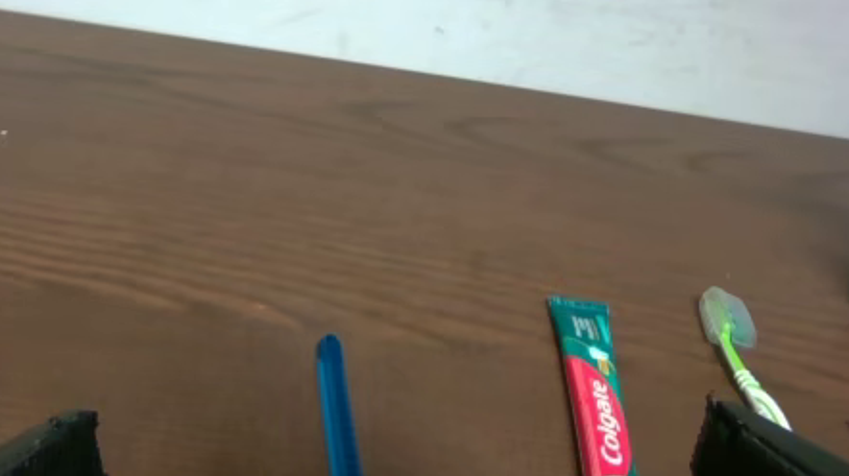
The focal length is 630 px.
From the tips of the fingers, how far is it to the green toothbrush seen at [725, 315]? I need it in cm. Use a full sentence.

The straight-line distance between the gripper tips and the green toothbrush seen at [725, 315] is 32.3 cm.

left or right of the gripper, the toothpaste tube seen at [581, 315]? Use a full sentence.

In this image, the toothpaste tube seen at [581, 315] sits on the gripper's right.

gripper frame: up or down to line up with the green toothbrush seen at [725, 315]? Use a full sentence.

In the gripper frame, the vertical direction toward the green toothbrush seen at [725, 315] is down.

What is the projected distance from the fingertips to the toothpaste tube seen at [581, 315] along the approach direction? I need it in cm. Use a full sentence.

Looking down the gripper's axis, the fingertips are behind the toothpaste tube seen at [581, 315] by 21.2 cm.

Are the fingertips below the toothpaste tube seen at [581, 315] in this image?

Yes.

